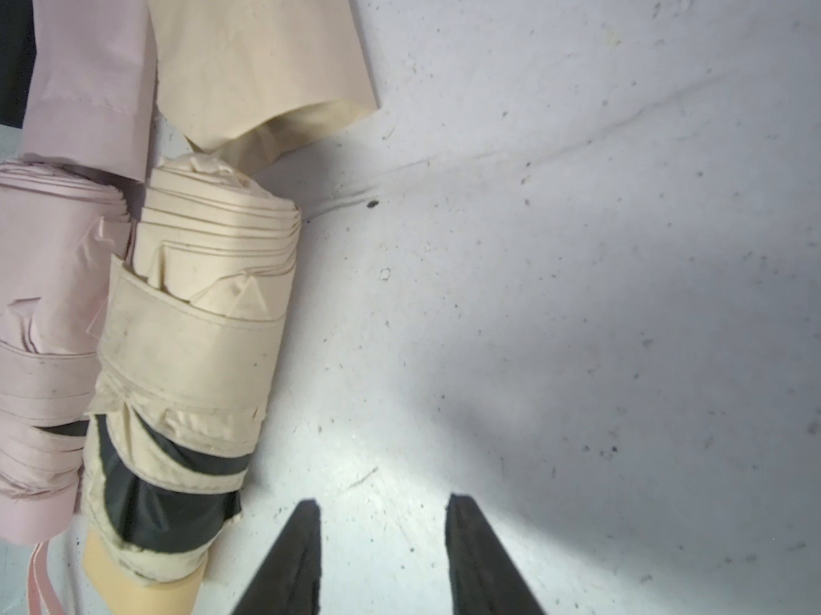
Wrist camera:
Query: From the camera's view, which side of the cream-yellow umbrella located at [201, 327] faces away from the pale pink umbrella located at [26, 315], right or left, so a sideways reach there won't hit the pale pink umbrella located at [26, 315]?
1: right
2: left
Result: 1
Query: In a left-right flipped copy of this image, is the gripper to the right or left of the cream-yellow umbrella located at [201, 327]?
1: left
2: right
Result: 1
